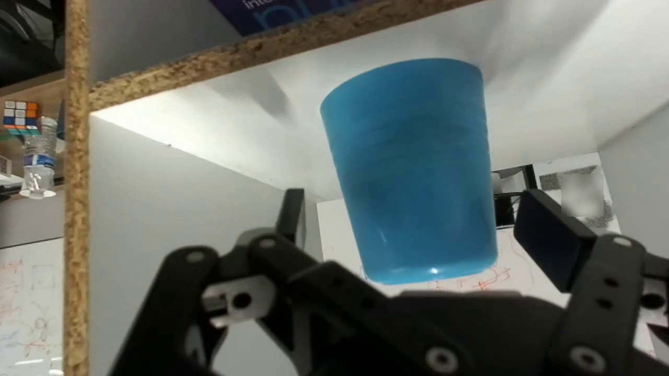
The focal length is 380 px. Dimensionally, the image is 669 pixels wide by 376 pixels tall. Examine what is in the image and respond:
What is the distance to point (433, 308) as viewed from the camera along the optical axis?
0.295ft

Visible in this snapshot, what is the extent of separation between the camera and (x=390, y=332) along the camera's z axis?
73 mm

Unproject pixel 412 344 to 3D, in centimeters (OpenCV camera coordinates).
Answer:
(1.4, 2.8, 7.1)

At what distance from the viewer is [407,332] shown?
0.073 metres

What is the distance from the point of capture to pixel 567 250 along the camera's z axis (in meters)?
0.126

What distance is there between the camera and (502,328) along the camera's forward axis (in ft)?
0.278

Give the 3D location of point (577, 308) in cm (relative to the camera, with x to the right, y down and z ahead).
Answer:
(5.1, 2.5, 8.1)

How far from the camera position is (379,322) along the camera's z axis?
0.249 ft

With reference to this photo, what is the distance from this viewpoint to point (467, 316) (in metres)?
0.088

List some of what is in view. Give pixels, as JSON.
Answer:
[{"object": "cup", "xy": [412, 157]}]

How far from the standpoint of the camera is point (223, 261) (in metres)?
0.108
